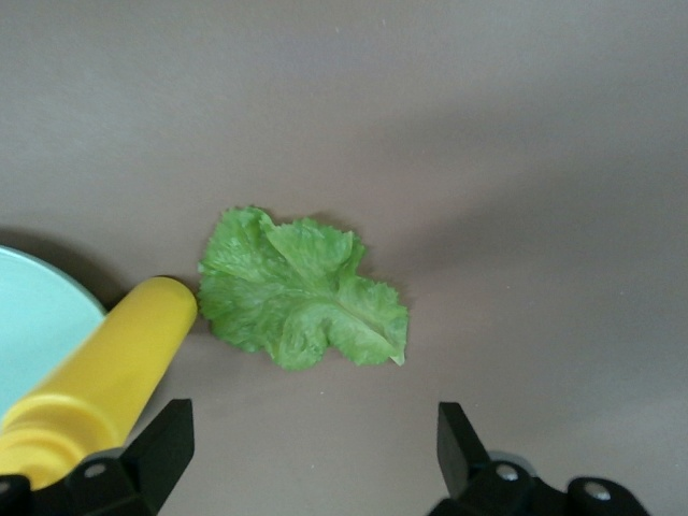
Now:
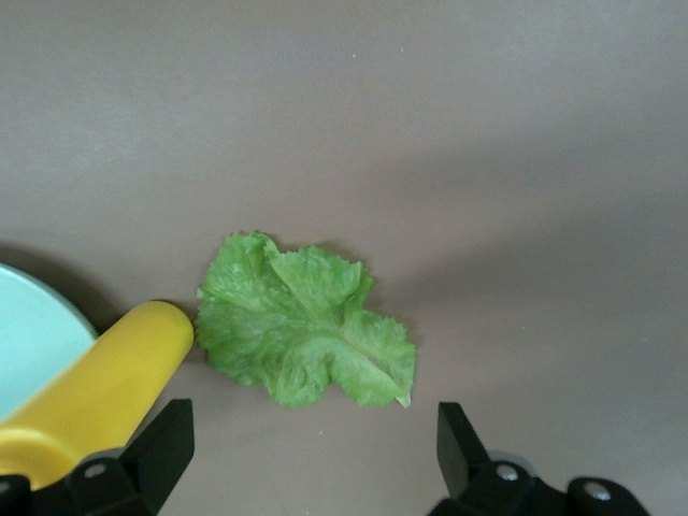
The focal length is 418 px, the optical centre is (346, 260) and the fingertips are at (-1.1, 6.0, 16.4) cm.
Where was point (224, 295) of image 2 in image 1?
[224, 268]
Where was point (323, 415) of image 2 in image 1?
[323, 376]
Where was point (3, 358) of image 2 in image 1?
[16, 337]
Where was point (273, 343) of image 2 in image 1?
[273, 311]
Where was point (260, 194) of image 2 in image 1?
[253, 169]
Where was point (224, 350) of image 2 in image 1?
[227, 320]
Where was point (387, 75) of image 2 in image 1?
[370, 47]
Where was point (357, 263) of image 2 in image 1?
[349, 232]
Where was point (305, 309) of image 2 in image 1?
[301, 277]
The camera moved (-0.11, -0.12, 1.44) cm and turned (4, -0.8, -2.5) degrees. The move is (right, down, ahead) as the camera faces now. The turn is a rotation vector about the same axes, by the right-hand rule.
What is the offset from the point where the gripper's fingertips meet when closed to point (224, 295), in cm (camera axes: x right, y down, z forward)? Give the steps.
In image 1: (224, 268)
Lens distortion: small
Without the rotation = (224, 268) rotated by (-4, 0.8, 2.5) degrees = (229, 292)
Shift in x = 229 - 224 = 5 px, too small to triangulate
Depth ~ 26.6 cm
Right of the camera = (x - centre x) * depth / focal length = (224 - 346) * 26.6 / 418 = -7.8 cm
Down from the camera = (y - centre y) * depth / focal length = (295 - 260) * 26.6 / 418 = 2.2 cm
From the fingertips = (right, down, depth) - fingertips = (-7.8, 2.2, 26.6) - (-1.1, 6.0, 16.4) = (-6.7, -3.8, 10.2) cm
Between the fingers? no
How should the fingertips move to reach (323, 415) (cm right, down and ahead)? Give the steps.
In image 1: (323, 376)
Lens distortion: small
Without the rotation = (323, 376) rotated by (-4, 0.8, 2.5) degrees = (323, 407)
Shift in y = 407 - 415 = -8 px, too small to triangulate
Depth ~ 31.4 cm
Right of the camera ~ -1.8 cm
Down from the camera ~ 11.8 cm
From the fingertips = (right, down, depth) - fingertips = (-1.8, 11.8, 31.4) - (-1.1, 6.0, 16.4) = (-0.7, 5.8, 15.0) cm
Between the fingers? no
